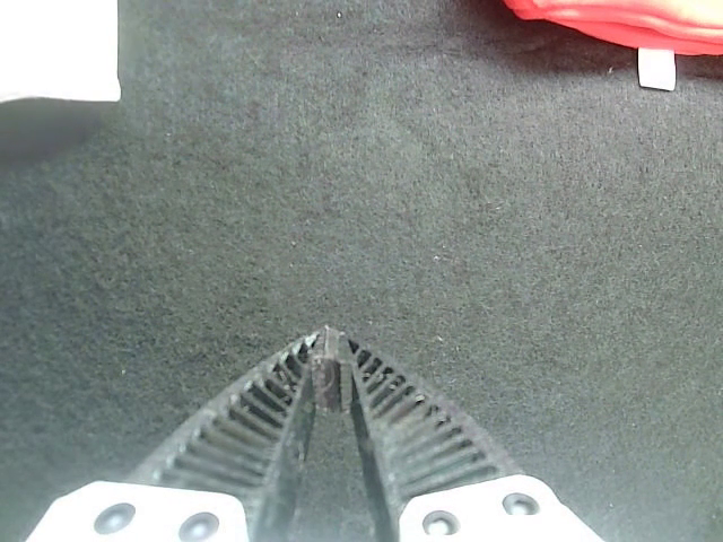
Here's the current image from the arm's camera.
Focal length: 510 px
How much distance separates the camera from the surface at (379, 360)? The surface at (379, 360) sits about 11.6 centimeters away.
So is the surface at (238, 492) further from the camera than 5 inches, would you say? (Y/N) N
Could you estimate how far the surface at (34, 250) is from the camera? It's 14.0 centimeters away.
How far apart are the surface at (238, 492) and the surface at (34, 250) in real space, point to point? They're about 9.8 centimeters apart.
